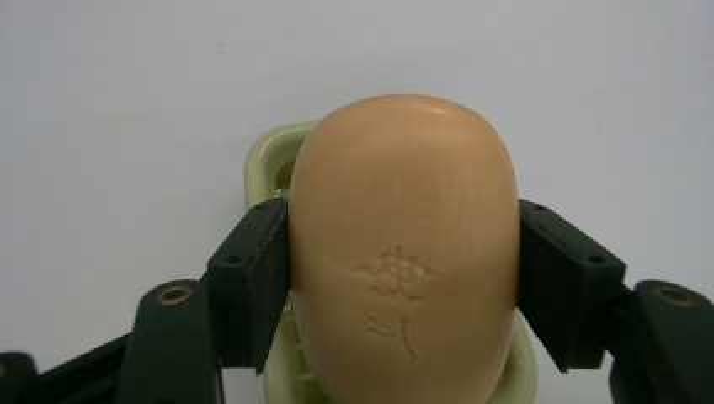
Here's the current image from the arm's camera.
Operator: Tell me whether point x=602, y=31 is closer to the camera than point x=578, y=216. Return a boolean.
Robot: False
Operator: Tell me the distance from the camera to point x=250, y=298.
Robot: Estimated at 6.8 centimetres.
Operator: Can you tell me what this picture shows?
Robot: A dark two-fingered gripper is holding an orange-tan bar of soap with an engraved design, above a pale green dish on a plain whitish surface.
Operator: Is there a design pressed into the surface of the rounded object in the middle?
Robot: Yes, there is a design pressed into its surface.
Operator: Which one is more in the foreground, point x=497, y=226 or point x=694, y=83?
Robot: Point x=497, y=226.
Operator: I want to know how far the pale green soap dish seen at x=268, y=165 is from the camera.
Robot: Around 14.8 centimetres.
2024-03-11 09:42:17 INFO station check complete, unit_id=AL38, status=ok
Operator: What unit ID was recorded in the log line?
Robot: The recorded unit ID is AL38.
